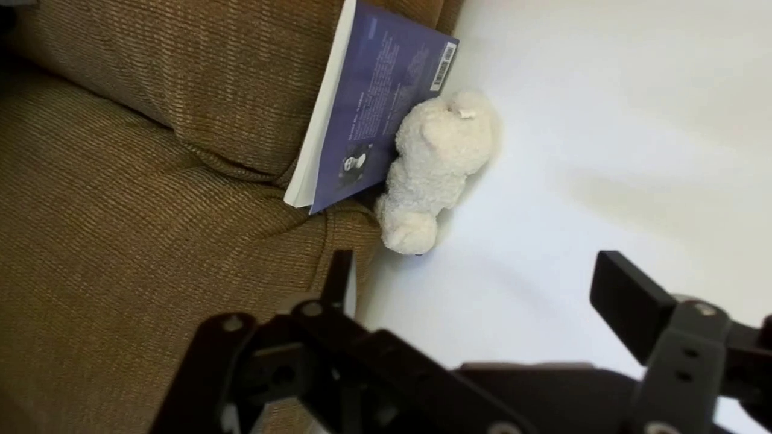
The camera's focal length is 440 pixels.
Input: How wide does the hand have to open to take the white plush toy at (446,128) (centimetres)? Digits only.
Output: 7.7
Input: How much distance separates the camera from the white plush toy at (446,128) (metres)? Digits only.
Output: 0.404
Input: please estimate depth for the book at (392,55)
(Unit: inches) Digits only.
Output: 14.1
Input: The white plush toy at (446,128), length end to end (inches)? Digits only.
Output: 6.8
